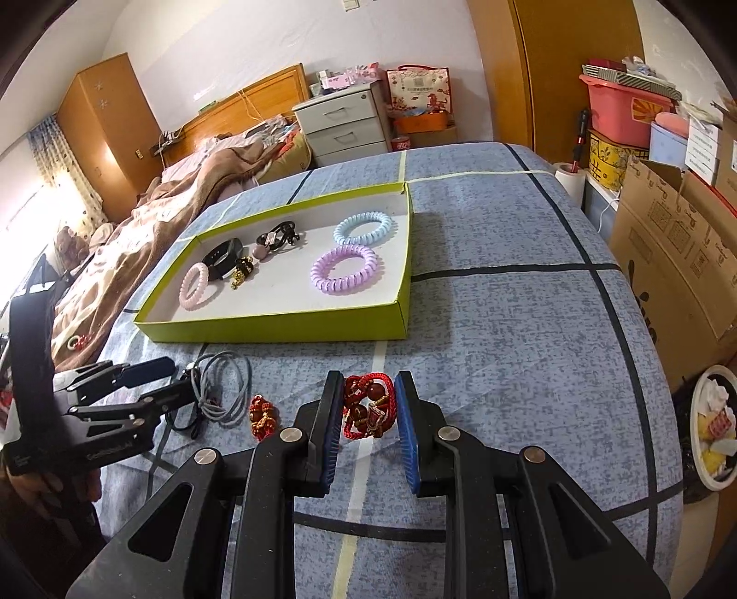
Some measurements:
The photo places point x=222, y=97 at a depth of 1415 mm.
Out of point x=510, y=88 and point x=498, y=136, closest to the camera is point x=510, y=88.
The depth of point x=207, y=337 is 205 mm.
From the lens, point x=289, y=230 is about 267 mm away.
